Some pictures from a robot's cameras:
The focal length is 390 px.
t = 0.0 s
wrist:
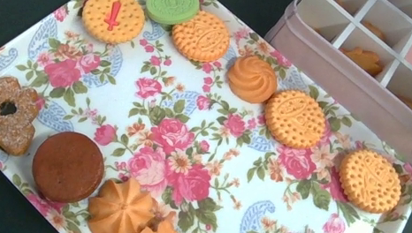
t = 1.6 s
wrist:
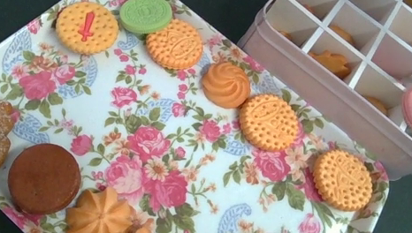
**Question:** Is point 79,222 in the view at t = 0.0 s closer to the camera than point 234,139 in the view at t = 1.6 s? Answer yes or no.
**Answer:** Yes

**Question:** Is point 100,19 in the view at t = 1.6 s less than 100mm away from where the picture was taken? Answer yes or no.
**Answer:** No

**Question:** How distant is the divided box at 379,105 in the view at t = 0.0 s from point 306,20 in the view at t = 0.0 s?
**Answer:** About 93mm

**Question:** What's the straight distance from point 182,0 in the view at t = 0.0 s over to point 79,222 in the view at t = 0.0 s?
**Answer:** About 188mm

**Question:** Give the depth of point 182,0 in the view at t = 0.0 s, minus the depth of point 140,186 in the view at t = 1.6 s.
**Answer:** 42mm

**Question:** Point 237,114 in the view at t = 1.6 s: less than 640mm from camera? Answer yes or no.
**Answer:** Yes

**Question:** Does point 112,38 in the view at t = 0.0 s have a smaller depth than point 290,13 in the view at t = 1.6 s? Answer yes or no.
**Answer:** Yes

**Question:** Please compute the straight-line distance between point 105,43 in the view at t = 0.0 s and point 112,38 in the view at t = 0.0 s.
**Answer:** About 16mm

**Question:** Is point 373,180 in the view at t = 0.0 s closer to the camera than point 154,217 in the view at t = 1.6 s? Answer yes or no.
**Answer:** No

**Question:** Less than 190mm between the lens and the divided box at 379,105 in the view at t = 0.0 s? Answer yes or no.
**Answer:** No

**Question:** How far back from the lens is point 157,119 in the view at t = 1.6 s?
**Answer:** About 294mm

